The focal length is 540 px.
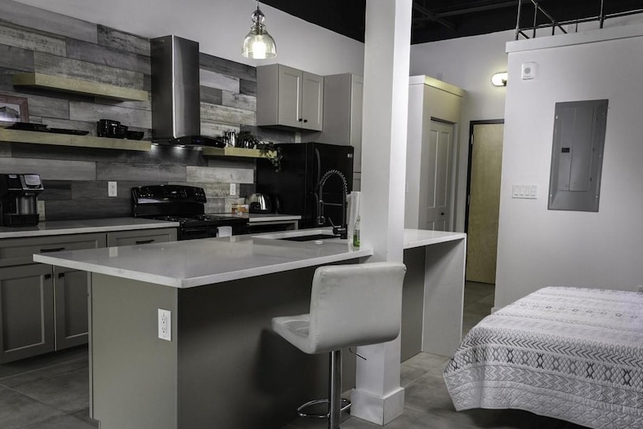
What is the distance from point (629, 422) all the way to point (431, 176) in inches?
187

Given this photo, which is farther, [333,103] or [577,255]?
[333,103]

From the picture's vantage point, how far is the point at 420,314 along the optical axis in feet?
13.3

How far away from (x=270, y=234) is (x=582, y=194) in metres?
2.89

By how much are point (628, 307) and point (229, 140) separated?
3.82 metres

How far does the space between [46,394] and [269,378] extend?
1.47 meters

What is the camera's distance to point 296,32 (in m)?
6.27

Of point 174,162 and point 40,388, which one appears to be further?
point 174,162

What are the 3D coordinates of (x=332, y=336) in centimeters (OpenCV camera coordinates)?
(4, 50, 215)

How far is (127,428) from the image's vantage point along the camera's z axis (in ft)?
7.84

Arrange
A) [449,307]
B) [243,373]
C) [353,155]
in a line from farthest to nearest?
[353,155]
[449,307]
[243,373]

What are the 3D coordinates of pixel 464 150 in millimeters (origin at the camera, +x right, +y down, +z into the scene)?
(1932, -862, 7245)

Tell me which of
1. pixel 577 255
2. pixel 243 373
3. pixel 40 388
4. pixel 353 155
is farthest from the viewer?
pixel 353 155

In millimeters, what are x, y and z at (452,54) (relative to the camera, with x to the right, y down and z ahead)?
(1759, -2153, 7270)

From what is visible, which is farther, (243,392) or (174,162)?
(174,162)

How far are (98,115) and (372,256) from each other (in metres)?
2.76

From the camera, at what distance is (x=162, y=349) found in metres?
2.21

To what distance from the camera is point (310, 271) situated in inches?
116

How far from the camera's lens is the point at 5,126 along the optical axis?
11.9 feet

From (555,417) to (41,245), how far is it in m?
3.18

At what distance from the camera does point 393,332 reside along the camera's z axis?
2.37 meters

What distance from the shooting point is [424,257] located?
13.3 feet

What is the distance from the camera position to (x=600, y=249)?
4620 mm
